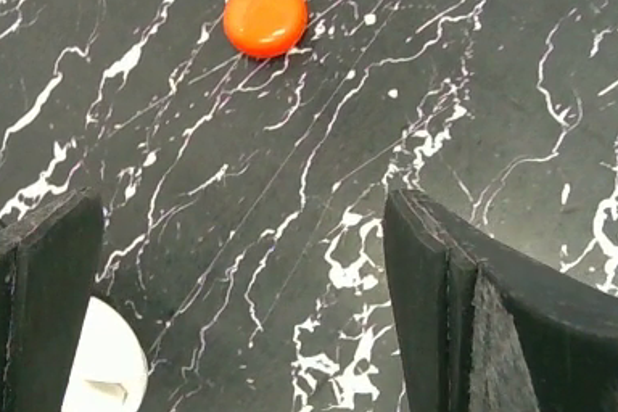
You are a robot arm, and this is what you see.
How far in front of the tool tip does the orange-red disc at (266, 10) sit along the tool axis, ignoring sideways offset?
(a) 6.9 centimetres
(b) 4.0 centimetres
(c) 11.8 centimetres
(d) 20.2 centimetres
(d)
